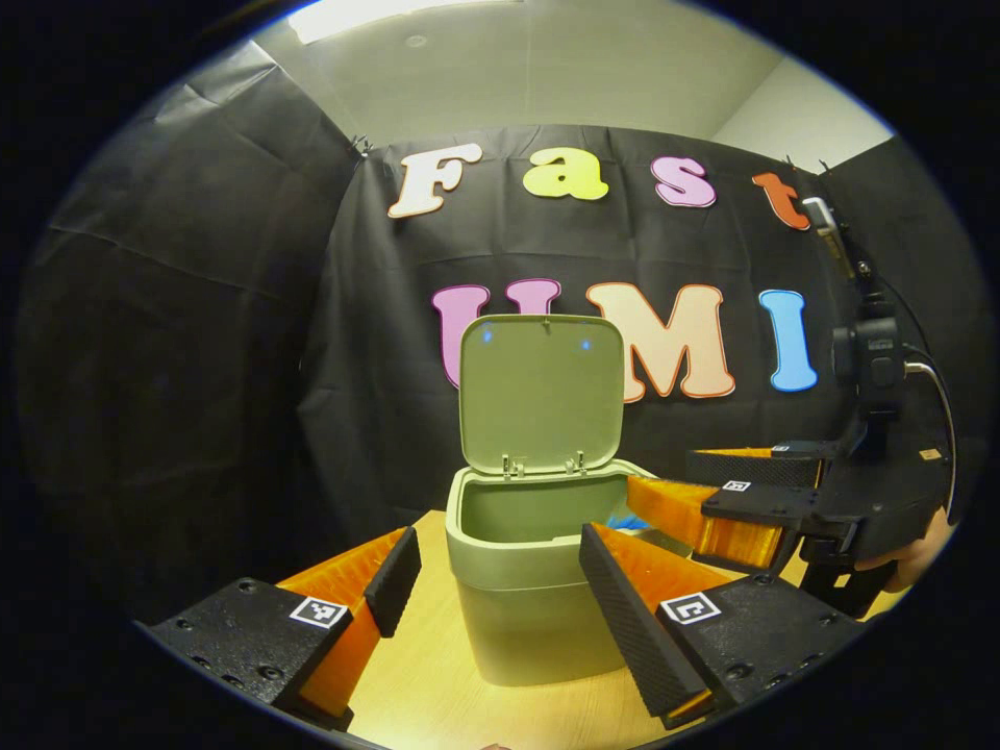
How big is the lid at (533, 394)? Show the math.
Real span ~ 18.5 cm
Opposite edges: (459, 394), (622, 394)
Apparent span = 622 - 459 = 163 px
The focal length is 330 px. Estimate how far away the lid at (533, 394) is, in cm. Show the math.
Depth = focal length * real span / apparent span = 330 * 18.5 / 163 = 37.5 cm
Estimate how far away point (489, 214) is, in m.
0.731
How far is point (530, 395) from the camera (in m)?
0.356
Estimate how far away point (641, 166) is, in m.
0.681
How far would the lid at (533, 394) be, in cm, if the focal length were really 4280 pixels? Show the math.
Depth = focal length * real span / apparent span = 4280 * 18.5 / 163 = 485.8 cm
